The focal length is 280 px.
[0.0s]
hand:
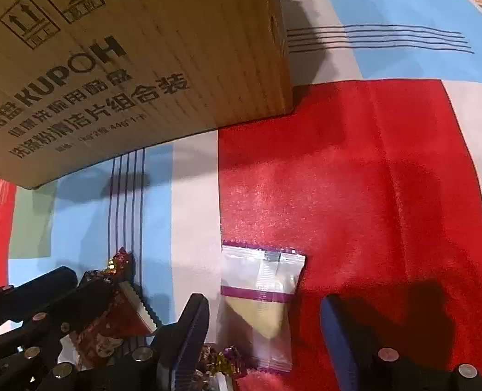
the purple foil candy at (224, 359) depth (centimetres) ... 12
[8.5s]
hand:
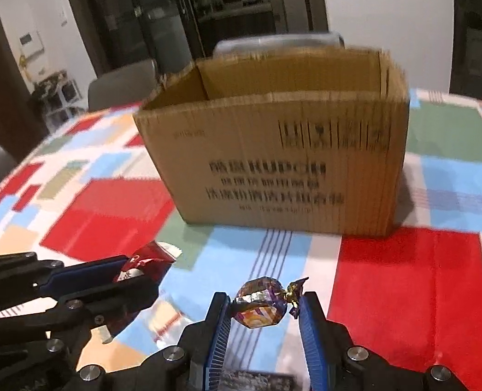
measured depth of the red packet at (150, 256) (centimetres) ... 14
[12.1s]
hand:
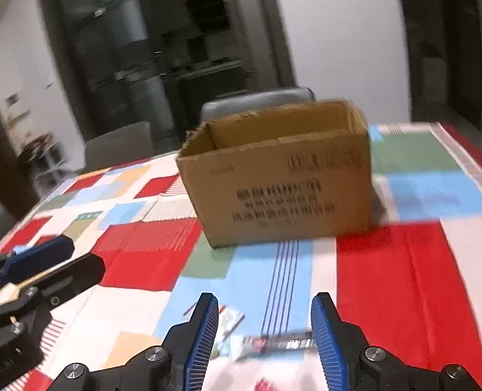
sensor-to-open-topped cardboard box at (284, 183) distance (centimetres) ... 33
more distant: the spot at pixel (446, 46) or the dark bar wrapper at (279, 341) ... spot at pixel (446, 46)
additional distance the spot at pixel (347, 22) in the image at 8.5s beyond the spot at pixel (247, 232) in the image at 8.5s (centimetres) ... 75
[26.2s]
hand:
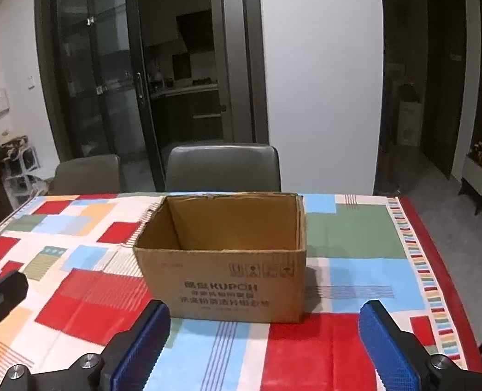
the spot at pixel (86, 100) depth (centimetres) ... 171
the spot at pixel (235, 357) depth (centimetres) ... 36
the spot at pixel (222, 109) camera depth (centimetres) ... 174
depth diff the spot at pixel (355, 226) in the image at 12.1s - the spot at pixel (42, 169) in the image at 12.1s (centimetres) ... -152
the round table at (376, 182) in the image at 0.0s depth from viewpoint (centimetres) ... 14
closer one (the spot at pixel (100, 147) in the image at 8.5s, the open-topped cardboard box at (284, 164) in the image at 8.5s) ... open-topped cardboard box at (284, 164) in the image at 8.5s
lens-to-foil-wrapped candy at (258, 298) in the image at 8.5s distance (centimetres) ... 12
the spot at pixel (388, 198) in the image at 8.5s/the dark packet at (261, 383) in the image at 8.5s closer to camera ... dark packet at (261, 383) in the image at 8.5s
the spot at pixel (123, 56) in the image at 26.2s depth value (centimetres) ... 153
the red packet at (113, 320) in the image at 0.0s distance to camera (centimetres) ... 14
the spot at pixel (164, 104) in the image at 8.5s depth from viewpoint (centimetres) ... 29
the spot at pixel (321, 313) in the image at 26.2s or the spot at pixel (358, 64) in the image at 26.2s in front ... spot at pixel (321, 313) in the image at 26.2s
